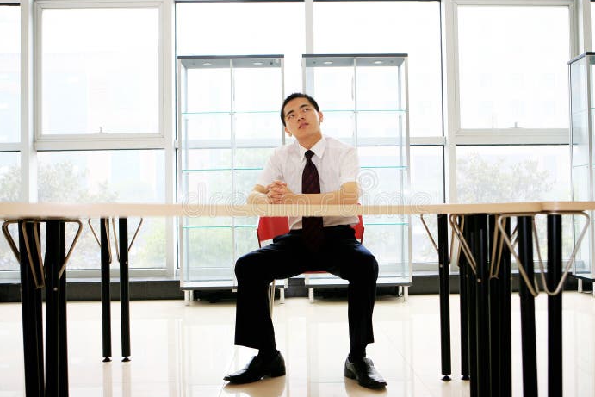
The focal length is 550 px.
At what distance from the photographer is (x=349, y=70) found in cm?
478

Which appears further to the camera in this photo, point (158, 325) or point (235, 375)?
point (158, 325)

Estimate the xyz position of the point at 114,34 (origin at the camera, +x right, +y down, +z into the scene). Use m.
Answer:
(-1.79, -1.60, 5.38)

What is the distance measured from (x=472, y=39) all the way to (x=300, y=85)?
1763 mm

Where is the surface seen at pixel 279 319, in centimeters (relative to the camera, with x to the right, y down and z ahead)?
(-13, 87, 394)

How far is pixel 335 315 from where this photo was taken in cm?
405

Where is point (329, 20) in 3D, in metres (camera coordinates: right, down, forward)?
(0.32, -1.76, 5.39)

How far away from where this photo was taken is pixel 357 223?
2.92 meters

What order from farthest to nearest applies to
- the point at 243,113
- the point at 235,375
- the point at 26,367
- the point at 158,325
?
the point at 243,113 → the point at 158,325 → the point at 235,375 → the point at 26,367

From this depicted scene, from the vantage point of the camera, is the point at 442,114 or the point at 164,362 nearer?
the point at 164,362

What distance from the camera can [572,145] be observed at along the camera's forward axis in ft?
16.5

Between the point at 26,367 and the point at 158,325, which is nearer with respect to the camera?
the point at 26,367

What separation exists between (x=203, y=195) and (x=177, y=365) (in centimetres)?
214

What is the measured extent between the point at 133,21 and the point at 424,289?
3776 millimetres

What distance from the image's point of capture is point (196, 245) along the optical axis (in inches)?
184

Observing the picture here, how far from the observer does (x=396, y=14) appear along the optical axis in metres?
5.43

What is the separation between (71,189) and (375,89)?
3046 millimetres

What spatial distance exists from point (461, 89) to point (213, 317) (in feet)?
10.5

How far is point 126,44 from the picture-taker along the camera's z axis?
5373mm

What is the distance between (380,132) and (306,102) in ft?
6.57

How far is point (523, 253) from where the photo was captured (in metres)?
1.65

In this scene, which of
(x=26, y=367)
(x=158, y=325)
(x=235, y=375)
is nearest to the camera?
(x=26, y=367)

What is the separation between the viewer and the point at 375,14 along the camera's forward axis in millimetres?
5438
